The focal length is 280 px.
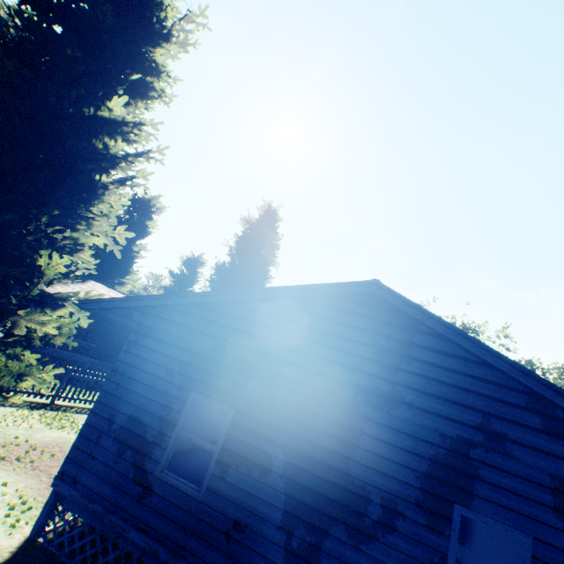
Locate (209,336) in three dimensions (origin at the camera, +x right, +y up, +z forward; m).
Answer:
(-1.64, -1.22, 6.36)

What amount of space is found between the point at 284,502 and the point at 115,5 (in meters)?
14.2

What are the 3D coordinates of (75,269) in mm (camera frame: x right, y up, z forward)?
(-6246, 386, 8523)

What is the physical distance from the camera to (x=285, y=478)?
16.5ft

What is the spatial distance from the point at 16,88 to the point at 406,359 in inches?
423

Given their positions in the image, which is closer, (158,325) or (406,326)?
(406,326)

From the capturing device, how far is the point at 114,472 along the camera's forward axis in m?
5.61

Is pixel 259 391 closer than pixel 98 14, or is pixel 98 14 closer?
pixel 259 391

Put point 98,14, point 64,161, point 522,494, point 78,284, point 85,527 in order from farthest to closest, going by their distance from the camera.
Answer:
1. point 78,284
2. point 98,14
3. point 64,161
4. point 85,527
5. point 522,494

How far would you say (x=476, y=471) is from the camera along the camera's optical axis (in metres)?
4.58

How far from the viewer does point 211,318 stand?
6523 millimetres

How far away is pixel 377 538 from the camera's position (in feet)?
14.7

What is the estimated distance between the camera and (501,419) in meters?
4.78

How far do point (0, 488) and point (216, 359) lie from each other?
19.2 ft

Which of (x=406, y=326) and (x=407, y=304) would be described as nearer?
(x=407, y=304)

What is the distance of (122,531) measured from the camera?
509cm

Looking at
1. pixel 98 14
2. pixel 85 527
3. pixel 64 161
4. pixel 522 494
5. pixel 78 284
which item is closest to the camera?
pixel 522 494

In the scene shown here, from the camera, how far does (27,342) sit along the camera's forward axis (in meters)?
8.55

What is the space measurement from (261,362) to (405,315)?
3122 millimetres

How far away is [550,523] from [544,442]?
109 cm

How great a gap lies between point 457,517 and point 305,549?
247 cm

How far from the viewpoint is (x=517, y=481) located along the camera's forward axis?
14.6 ft

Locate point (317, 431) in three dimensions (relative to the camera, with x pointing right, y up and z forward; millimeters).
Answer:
(661, -2768, 5227)
